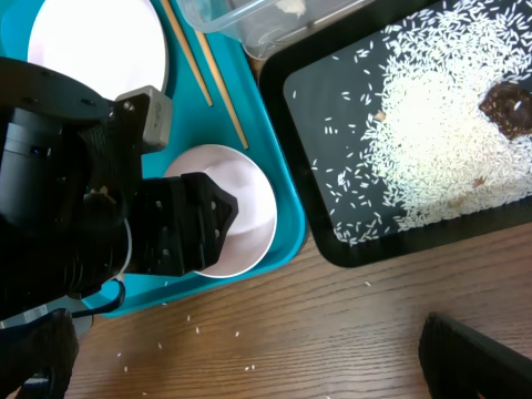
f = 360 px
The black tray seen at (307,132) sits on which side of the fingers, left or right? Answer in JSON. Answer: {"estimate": "right"}
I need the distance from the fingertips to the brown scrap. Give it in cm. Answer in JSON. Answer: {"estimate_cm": 28.2}
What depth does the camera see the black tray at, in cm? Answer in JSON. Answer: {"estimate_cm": 32.7}
